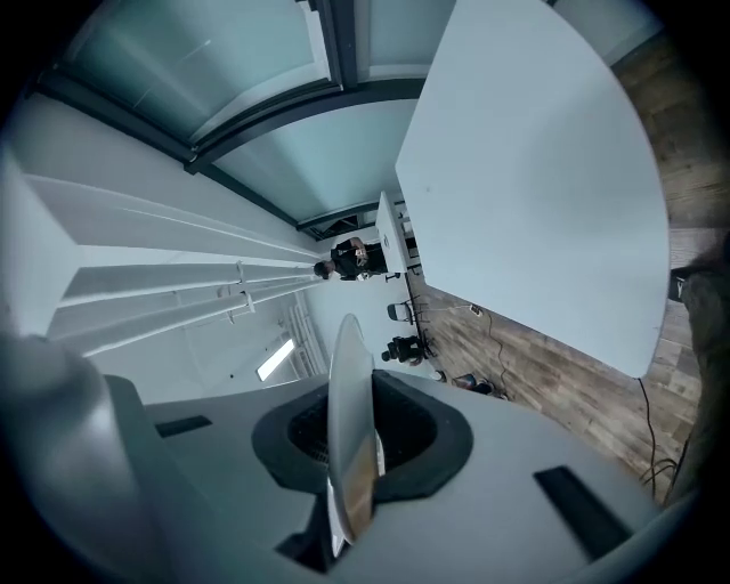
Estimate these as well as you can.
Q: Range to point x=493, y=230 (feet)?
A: approximately 1.0 ft
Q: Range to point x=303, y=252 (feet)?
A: approximately 8.4 ft
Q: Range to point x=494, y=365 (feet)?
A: approximately 4.8 ft
